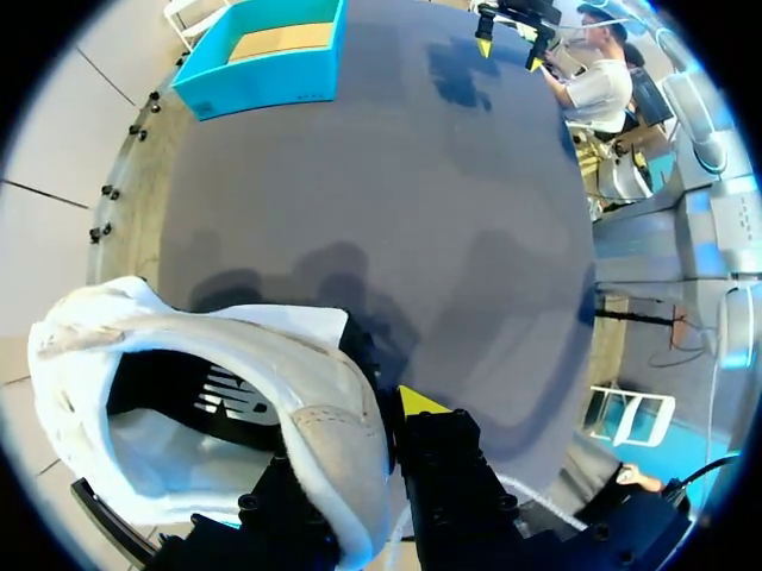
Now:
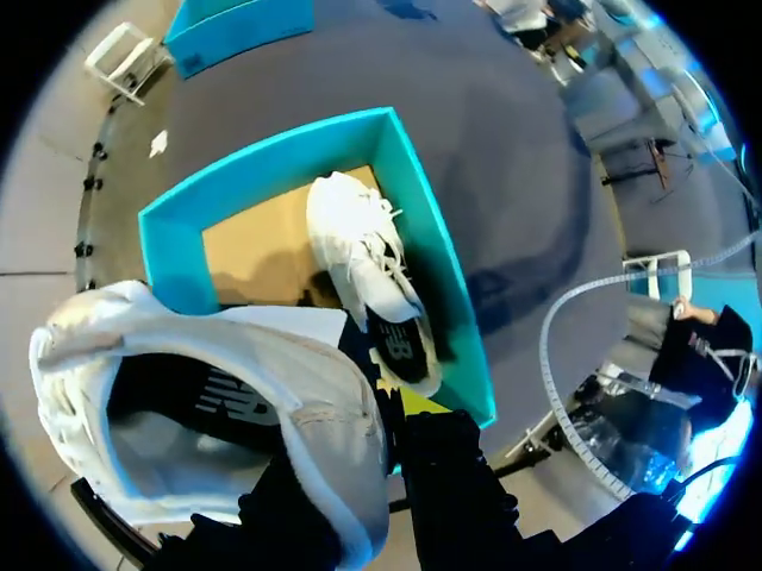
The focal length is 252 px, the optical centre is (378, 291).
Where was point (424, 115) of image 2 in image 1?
[402, 270]
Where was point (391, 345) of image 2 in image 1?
hidden
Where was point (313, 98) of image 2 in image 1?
[295, 214]
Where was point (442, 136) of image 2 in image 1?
[410, 301]
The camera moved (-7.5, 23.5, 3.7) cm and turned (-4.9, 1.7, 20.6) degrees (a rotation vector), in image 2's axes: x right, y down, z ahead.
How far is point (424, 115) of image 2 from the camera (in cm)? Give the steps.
Match in image 1: (402, 270)
Lens distortion: too large to triangulate
Depth by eye ≈ 36.1 cm
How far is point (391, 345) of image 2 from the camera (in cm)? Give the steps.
Match in image 1: hidden, so can't triangulate
Depth by eye ≈ 31.6 cm
